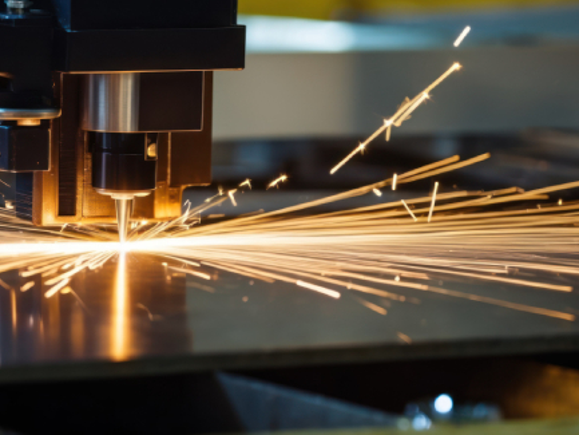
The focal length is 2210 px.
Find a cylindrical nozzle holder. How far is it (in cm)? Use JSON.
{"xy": [122, 163], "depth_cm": 135.2}
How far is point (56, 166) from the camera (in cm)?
136.9
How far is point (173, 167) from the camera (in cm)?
140.6
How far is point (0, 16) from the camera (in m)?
1.298
